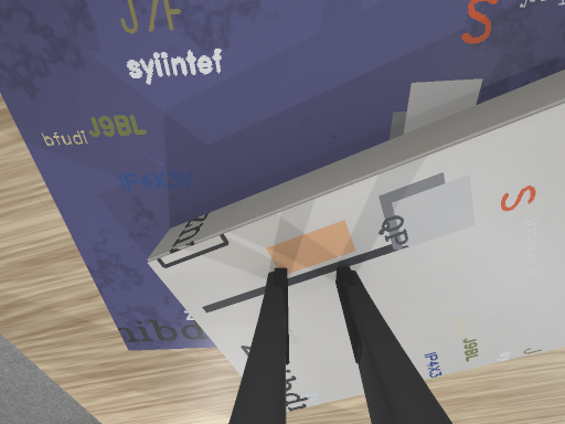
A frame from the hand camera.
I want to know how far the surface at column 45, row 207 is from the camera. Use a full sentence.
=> Seen from the camera, the surface at column 45, row 207 lies at a depth of 12 cm.
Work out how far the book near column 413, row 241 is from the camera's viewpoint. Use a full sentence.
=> The range from the camera to the book near column 413, row 241 is 10 cm.
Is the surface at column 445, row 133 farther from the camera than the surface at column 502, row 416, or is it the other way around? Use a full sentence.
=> Of the pair the surface at column 445, row 133 and the surface at column 502, row 416, the one farther out is the surface at column 502, row 416.
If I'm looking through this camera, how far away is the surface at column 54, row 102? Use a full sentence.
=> The camera sees the surface at column 54, row 102 at a depth of 10 cm.
